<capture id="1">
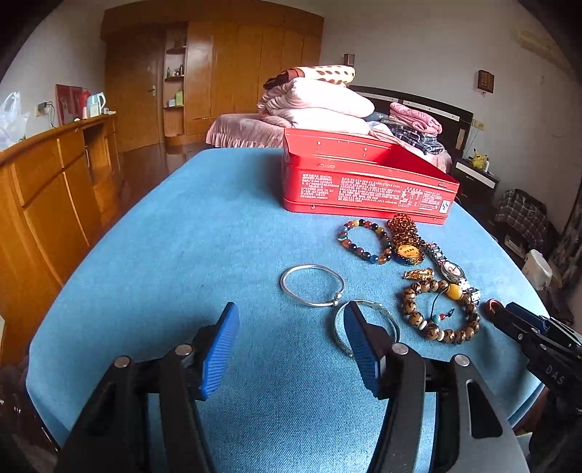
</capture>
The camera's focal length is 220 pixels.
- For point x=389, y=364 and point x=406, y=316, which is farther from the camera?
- Point x=406, y=316.
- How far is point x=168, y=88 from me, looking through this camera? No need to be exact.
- Around 232 centimeters.
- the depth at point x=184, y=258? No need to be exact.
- Around 18 centimeters.
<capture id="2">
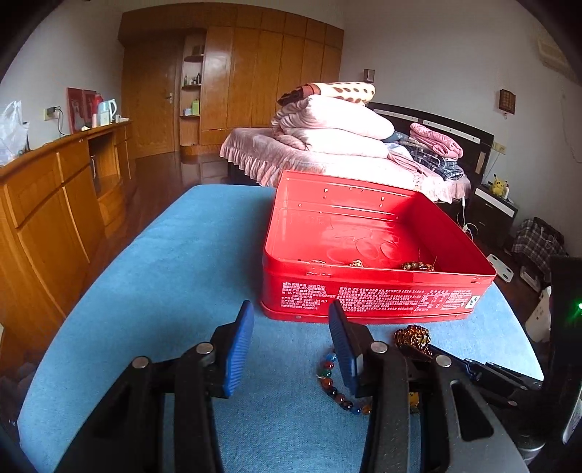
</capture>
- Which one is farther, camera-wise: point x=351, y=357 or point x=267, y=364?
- Point x=267, y=364.
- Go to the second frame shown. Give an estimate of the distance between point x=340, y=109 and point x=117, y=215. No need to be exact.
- Around 153 centimeters.
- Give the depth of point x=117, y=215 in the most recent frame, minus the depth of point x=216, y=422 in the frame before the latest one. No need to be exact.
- 109 centimeters.
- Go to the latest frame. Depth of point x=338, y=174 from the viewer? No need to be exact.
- Around 95 centimeters.
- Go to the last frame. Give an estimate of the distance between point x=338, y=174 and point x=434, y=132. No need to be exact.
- Around 119 centimeters.
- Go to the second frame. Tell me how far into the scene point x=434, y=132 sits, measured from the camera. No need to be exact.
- Around 136 centimeters.
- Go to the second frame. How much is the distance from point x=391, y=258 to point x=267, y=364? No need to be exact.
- Around 22 centimeters.
